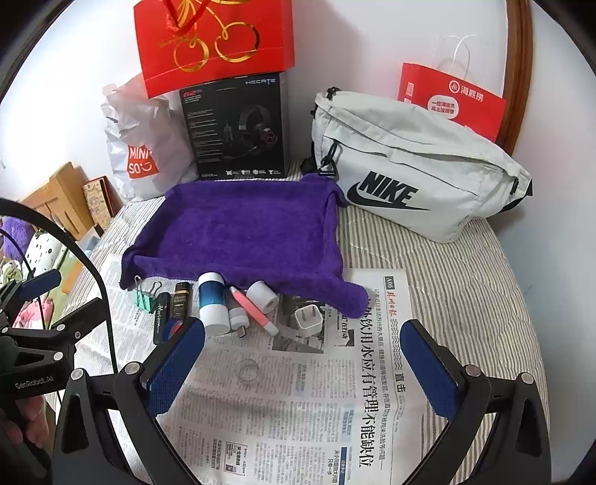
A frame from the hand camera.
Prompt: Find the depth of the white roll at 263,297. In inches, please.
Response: 10.5 in

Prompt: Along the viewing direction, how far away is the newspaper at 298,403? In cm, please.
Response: 20.2 cm

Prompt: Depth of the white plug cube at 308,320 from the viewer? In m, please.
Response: 0.269 m

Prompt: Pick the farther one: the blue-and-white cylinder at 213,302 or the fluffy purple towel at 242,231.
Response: the fluffy purple towel

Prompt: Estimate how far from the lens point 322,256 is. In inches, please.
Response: 13.1 in

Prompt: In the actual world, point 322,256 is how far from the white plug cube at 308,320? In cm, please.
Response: 10.1 cm

